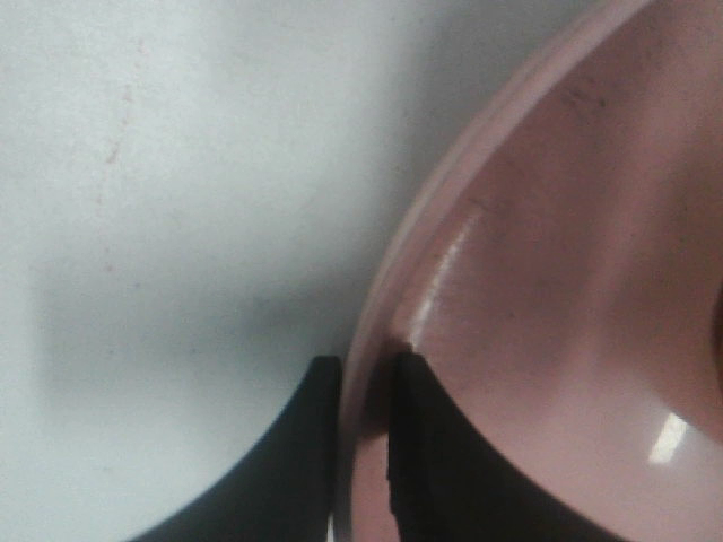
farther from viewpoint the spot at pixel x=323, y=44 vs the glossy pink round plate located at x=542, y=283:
The glossy pink round plate located at x=542, y=283.
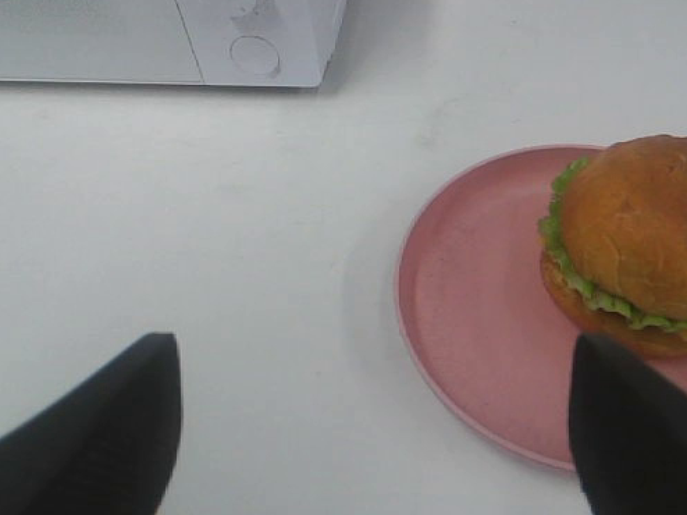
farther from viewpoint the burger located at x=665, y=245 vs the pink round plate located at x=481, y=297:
The pink round plate.
